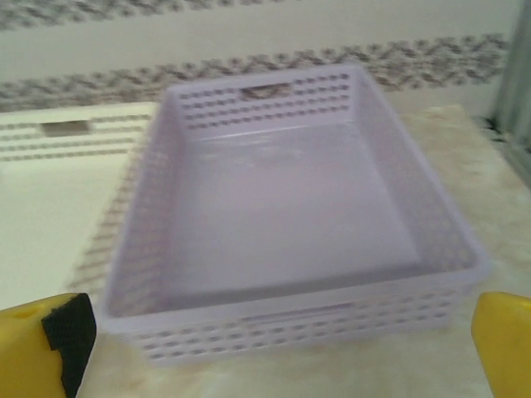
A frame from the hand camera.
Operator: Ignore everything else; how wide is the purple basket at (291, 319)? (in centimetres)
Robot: roughly 25.2 cm
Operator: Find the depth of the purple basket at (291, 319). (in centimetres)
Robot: roughly 25.5 cm
